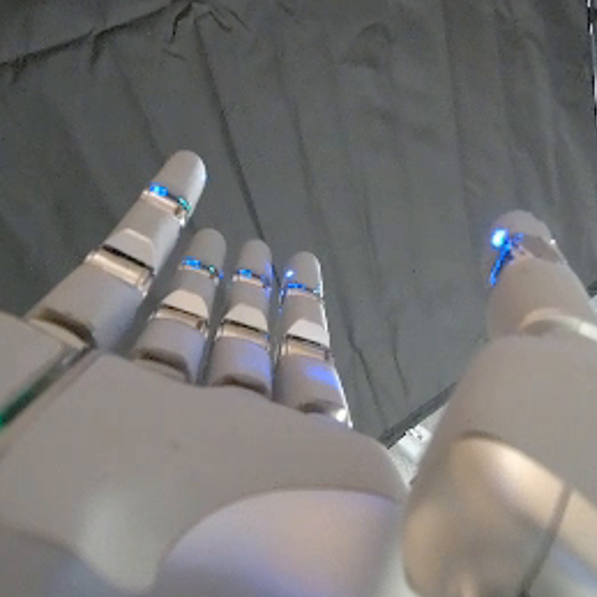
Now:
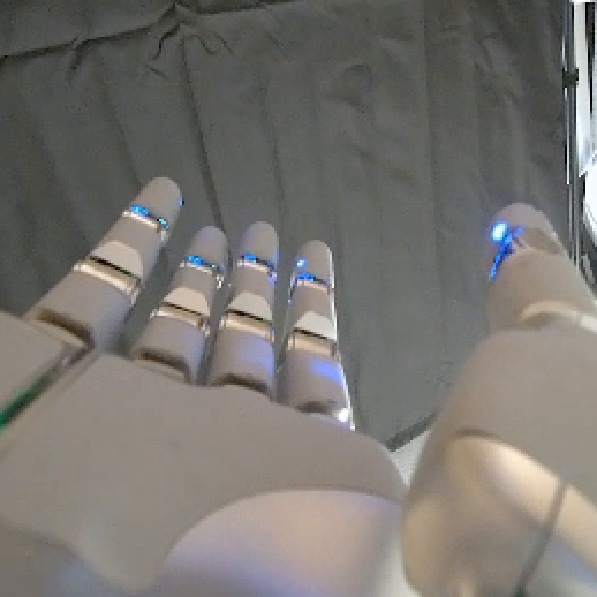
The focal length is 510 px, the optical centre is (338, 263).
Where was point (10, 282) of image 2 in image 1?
[55, 276]
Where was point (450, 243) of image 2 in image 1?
[479, 198]
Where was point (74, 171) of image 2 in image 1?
[104, 163]
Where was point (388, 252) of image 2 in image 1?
[417, 213]
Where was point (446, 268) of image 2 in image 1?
[476, 224]
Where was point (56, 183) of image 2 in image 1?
[88, 176]
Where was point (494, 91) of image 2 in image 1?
[515, 35]
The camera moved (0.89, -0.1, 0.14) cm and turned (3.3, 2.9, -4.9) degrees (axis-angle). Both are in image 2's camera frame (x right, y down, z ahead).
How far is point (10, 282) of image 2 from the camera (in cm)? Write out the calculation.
Same point in image 1: (55, 276)
Lens distortion: small
With the camera's turn undone = (55, 276) rotated by (-3.3, -2.9, 4.9) degrees = (18, 280)
Parallax in x = 18 − 10 = 8 px, too small to triangulate
Depth ≈ 60.5 cm
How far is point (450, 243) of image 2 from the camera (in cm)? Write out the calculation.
Same point in image 1: (479, 198)
Lens distortion: small
With the camera's turn undone = (479, 198) rotated by (-3.3, -2.9, 4.9) degrees = (455, 239)
Parallax in x = 455 − 450 = 5 px, too small to triangulate
Depth ≈ 99.3 cm
